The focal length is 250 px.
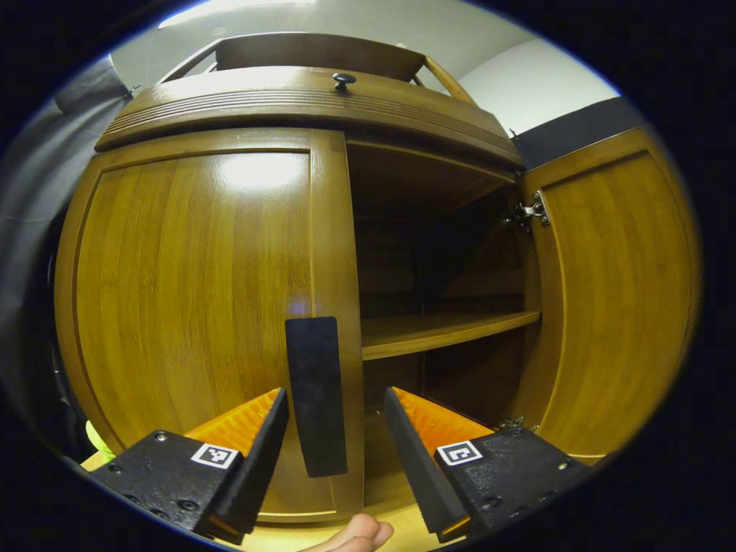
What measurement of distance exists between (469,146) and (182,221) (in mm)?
310

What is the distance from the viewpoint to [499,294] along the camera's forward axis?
0.36 meters

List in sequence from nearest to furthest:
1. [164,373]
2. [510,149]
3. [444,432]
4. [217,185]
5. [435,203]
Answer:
[444,432]
[164,373]
[217,185]
[510,149]
[435,203]

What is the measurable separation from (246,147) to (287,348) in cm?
17.7

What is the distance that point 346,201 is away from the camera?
0.18 meters

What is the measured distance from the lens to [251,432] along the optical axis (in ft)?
0.26

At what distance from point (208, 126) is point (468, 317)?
0.41 meters

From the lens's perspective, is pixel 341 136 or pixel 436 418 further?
pixel 341 136

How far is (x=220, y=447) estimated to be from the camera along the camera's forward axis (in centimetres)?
5.6

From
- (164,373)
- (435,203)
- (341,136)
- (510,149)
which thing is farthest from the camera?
(435,203)

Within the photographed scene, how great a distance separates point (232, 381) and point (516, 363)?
0.39m

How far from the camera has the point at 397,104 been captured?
0.707 feet

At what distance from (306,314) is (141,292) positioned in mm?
121

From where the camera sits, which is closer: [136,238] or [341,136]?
[136,238]

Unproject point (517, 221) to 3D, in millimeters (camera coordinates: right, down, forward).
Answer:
(225, -91, 310)

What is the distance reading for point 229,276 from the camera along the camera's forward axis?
0.463ft

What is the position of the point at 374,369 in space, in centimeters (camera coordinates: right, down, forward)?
(2.2, 26.3, 56.8)

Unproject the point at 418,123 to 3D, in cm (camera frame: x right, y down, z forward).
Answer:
(6.3, -18.8, 21.7)

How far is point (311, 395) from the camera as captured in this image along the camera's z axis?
0.12m

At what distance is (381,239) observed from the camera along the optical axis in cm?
56.2

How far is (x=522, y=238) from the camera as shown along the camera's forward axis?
1.010 feet

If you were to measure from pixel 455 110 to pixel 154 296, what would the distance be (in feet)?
1.37

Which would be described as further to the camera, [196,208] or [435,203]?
[435,203]
